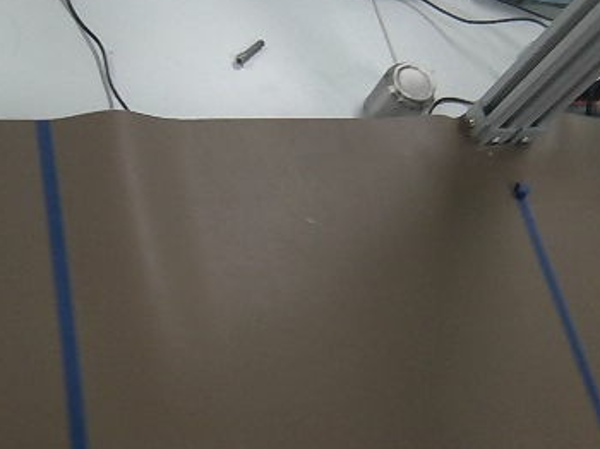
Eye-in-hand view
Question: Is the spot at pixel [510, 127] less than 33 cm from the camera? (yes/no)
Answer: no

